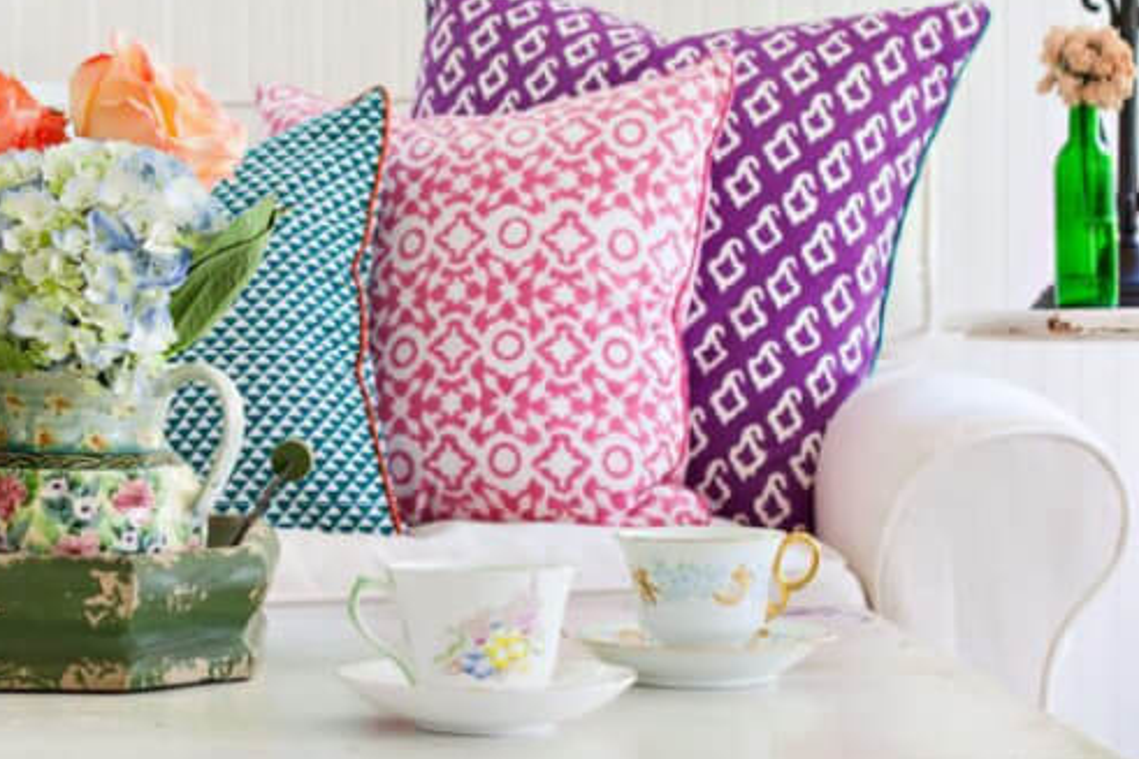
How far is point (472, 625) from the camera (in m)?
1.269
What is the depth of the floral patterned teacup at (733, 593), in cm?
142.2
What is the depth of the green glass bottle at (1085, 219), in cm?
283.2
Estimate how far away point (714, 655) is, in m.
1.413
